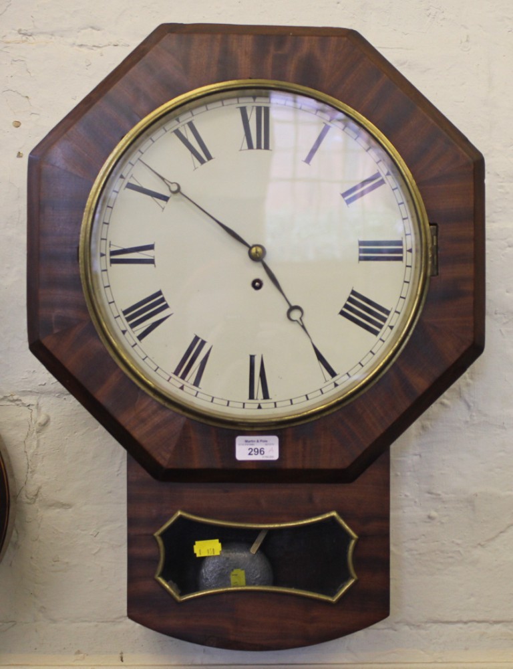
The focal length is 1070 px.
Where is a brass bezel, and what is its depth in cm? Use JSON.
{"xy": [218, 416], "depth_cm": 98.4}
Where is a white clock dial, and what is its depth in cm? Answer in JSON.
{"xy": [254, 255], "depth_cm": 99.8}
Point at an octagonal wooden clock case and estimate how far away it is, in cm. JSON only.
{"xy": [257, 314], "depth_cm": 99.9}
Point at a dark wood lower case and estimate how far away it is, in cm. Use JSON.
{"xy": [260, 606], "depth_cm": 104.8}
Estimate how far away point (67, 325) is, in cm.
98.1
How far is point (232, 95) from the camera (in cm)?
99.7
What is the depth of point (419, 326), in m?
0.987
